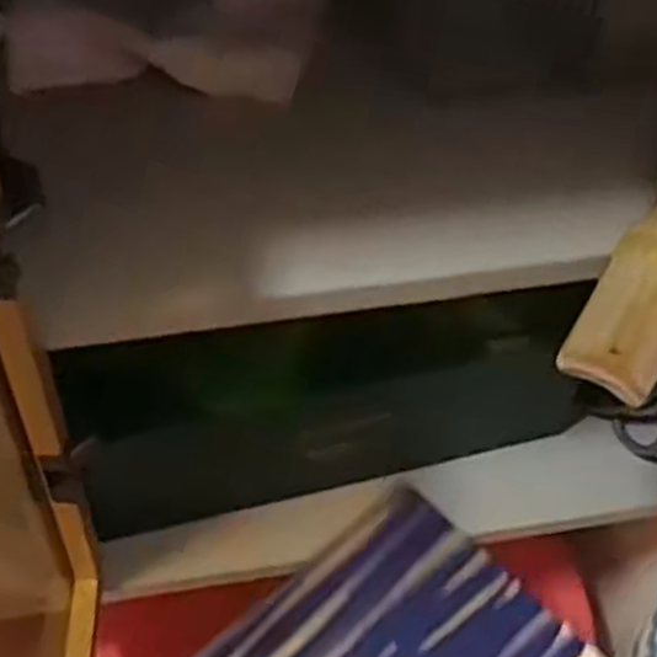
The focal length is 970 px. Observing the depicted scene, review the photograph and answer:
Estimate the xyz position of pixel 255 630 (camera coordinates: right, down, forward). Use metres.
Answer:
(-0.026, 0.109, 0.334)

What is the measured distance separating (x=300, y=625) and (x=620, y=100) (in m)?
0.302

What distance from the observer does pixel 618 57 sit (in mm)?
493

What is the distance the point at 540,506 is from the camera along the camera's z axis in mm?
581

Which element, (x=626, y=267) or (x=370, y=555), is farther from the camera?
(x=626, y=267)

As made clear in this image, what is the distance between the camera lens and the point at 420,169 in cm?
50.4

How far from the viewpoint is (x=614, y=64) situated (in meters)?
0.494

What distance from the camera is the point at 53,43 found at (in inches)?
18.17

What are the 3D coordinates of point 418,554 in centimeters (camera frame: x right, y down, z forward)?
(3.4, 8.5, 35.8)

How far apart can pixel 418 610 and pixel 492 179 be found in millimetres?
242

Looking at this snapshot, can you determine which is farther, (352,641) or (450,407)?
(450,407)

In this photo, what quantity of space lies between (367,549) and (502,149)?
0.774ft

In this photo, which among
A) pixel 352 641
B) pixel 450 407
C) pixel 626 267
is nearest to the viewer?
pixel 352 641

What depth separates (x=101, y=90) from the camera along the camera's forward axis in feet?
1.570

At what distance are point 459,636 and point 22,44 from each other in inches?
12.58

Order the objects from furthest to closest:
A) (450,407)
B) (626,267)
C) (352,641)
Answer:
(450,407)
(626,267)
(352,641)

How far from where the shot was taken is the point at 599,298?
417mm

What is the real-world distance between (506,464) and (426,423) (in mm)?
68

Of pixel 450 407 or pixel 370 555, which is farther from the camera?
pixel 450 407

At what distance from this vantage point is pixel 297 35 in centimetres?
50.9

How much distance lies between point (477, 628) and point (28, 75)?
31.4 centimetres

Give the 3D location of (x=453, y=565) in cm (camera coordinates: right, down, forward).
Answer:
(4.7, 8.9, 35.6)

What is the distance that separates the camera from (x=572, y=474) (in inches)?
23.51
